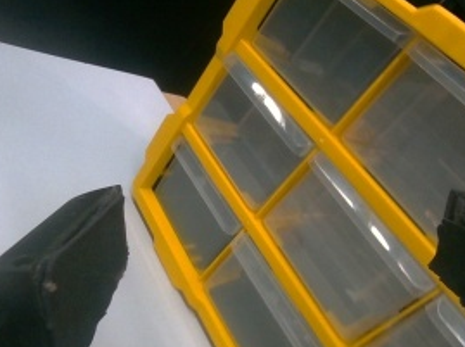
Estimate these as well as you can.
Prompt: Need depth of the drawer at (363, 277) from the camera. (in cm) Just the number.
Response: 25.8

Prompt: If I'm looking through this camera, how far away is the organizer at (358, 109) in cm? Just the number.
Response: 25.6

